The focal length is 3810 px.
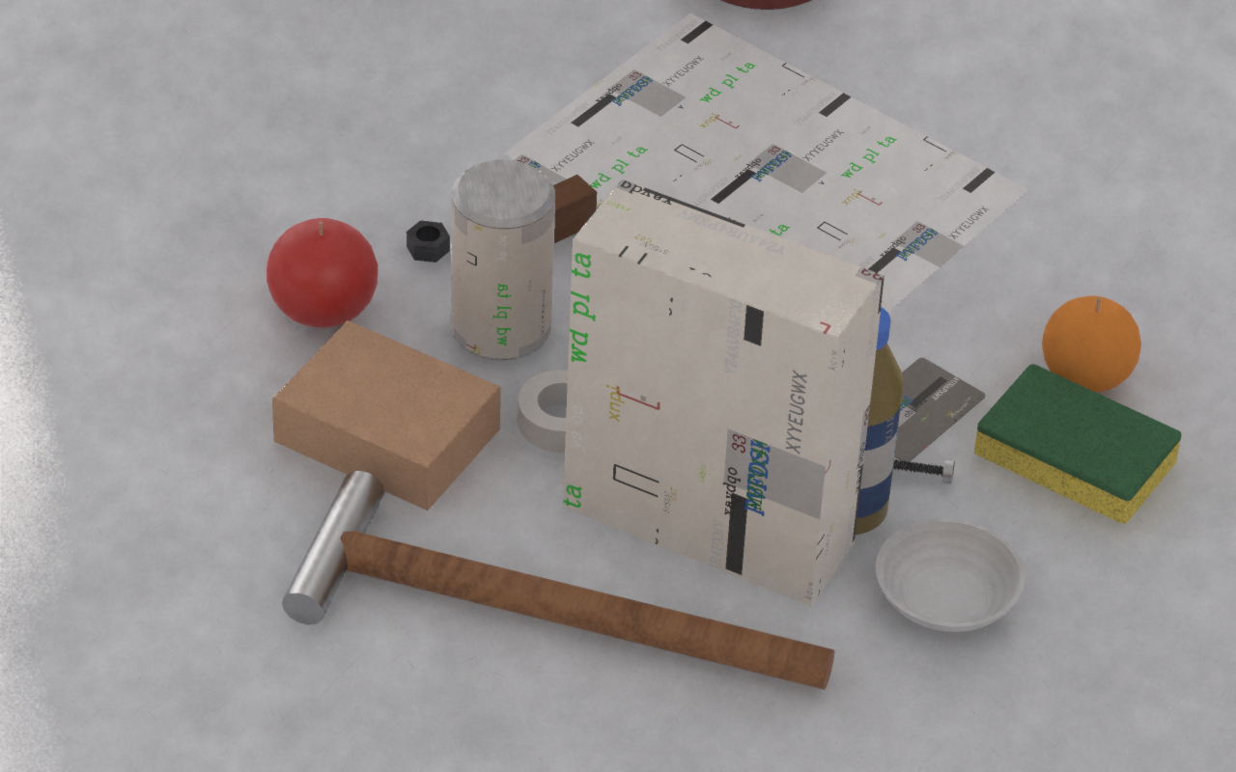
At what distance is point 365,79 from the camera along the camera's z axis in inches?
105.82

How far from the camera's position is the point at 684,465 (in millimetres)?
2309

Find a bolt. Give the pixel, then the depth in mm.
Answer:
[927,468], 2411 mm

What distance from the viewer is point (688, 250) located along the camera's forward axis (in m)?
2.23

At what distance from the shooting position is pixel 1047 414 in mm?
2426

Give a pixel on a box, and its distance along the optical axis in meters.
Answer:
(718, 389), 2.253 meters

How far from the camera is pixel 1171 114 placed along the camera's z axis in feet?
8.83

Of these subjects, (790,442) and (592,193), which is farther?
(592,193)

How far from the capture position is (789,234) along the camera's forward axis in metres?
2.58

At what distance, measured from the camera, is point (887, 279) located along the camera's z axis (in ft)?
8.38

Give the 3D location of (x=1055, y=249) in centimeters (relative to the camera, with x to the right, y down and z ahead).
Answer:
(29.7, -9.3, 258.3)

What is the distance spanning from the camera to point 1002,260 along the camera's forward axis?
8.441ft

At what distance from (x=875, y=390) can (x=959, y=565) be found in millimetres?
134

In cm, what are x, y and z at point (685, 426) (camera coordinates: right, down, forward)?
(4.0, 2.4, 228.7)

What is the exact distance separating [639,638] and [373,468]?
215mm

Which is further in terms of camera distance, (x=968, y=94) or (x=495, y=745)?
(x=968, y=94)

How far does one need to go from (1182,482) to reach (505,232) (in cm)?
45.9

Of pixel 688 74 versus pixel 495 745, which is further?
pixel 688 74

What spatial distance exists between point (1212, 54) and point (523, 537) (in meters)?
0.70
